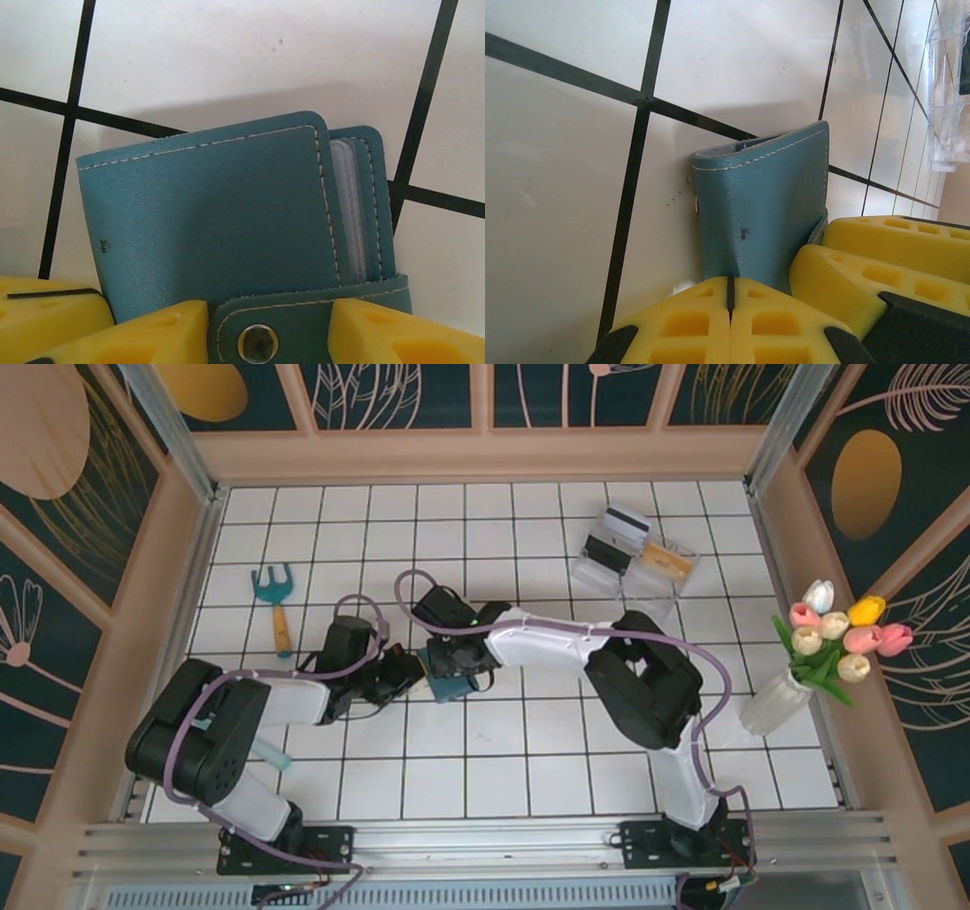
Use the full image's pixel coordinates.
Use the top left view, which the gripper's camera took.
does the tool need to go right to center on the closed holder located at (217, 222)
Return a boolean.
False
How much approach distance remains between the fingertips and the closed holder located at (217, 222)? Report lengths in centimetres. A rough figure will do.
~1 cm
